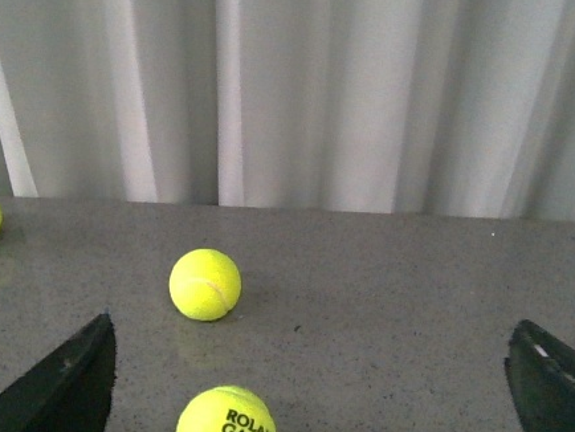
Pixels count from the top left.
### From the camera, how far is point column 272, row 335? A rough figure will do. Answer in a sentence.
Point column 272, row 335 has a depth from the camera of 19in.

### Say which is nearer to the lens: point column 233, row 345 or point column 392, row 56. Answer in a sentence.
Weighing point column 233, row 345 against point column 392, row 56 for camera distance, the nearer is point column 233, row 345.

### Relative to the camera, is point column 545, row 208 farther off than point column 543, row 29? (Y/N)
Y

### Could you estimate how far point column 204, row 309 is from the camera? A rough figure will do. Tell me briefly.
From the lens, point column 204, row 309 is about 19in away.

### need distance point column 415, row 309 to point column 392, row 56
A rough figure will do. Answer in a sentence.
The 3D distance between point column 415, row 309 and point column 392, row 56 comes to 11in.

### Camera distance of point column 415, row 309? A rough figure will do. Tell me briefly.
Point column 415, row 309 appears at a camera distance of 21in.

